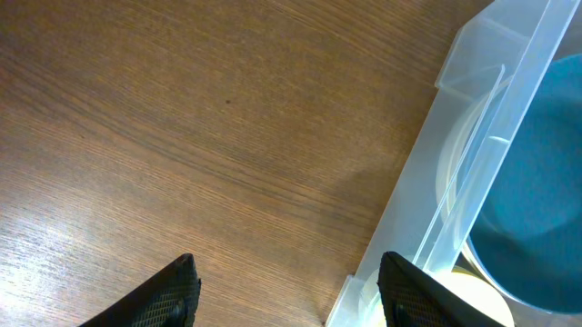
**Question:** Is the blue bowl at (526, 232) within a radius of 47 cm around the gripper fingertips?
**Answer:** Yes

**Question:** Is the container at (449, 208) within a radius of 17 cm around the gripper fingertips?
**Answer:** Yes

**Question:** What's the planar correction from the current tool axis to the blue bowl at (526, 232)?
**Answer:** 22.3 cm right, then 10.8 cm down

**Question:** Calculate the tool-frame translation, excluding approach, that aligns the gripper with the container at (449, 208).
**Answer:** 9.4 cm right, then 2.9 cm down

